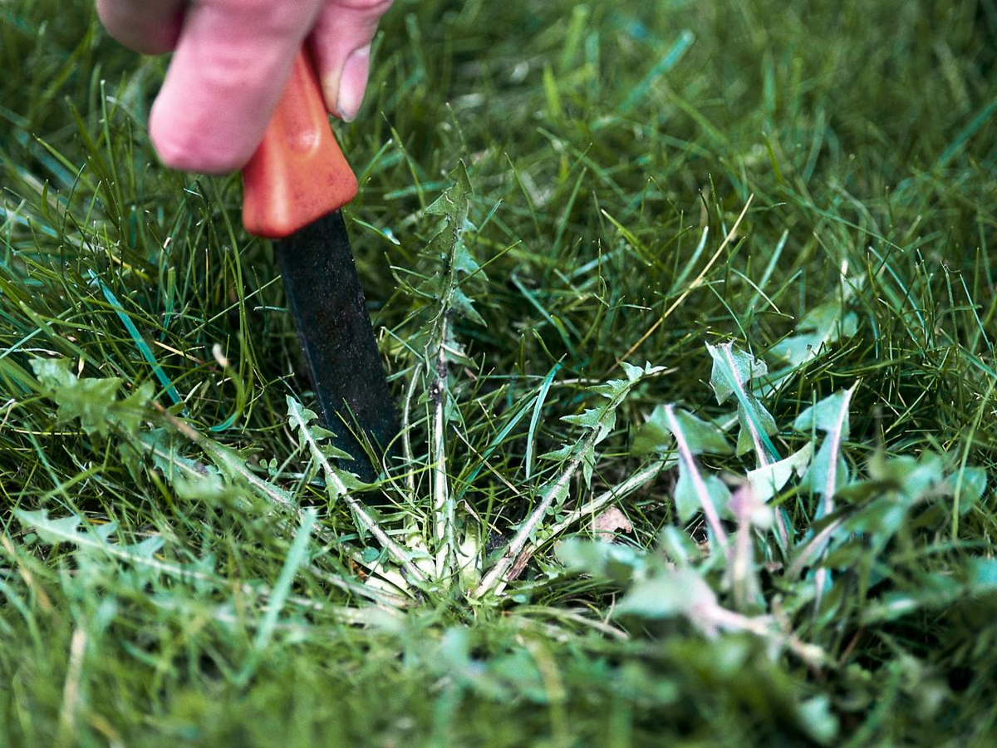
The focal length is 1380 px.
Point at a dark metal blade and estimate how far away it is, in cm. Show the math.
Pixel: (338, 336)
Endpoints: (308, 224), (372, 478)
Size in the image = sqrt((372 - 308)^2 + (478 - 224)^2) = 262 px
Actual size ≈ 6.3 cm
Depth = focal length * actual size / size in the image = 1380 * 6.3 / 262 = 33.2 cm
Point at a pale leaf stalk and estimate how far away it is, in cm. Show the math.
Pixel: (439, 463)
Endpoints: (442, 315), (444, 577)
Size in the image = sqrt((444 - 442)^2 + (577 - 315)^2) = 262 px
Actual size ≈ 6.5 cm
Depth = focal length * actual size / size in the image = 1380 * 6.5 / 262 = 34.2 cm
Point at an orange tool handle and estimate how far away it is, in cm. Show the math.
Pixel: (296, 163)
Endpoints: (278, 238), (306, 53)
Size in the image = sqrt((306 - 278)^2 + (238 - 53)^2) = 187 px
Actual size ≈ 4.1 cm
Depth = focal length * actual size / size in the image = 1380 * 4.1 / 187 = 30.3 cm
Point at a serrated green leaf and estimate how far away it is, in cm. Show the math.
Pixel: (748, 403)
Endpoints: (724, 344), (768, 462)
Size in the image = sqrt((768 - 724)^2 + (462 - 344)^2) = 126 px
Actual size ≈ 3.2 cm
Depth = focal length * actual size / size in the image = 1380 * 3.2 / 126 = 35.0 cm
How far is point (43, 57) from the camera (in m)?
0.463
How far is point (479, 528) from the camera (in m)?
0.351
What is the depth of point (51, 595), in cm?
31.6
